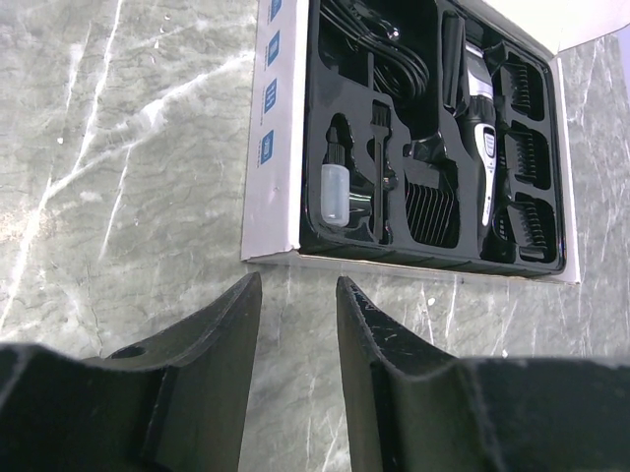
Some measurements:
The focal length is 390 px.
[request] If this photo were flipped horizontally, left to right, would the black-and-silver clipper seen at (482,128) be on the right or left side of the brush seen at (379,162)?
[reply] left
[request] For a viewer looking at a mirror reflection of this photo, which item sits on the right-hand side, the brush seen at (379,162) or the black-and-silver clipper seen at (482,128)?
[reply] the brush
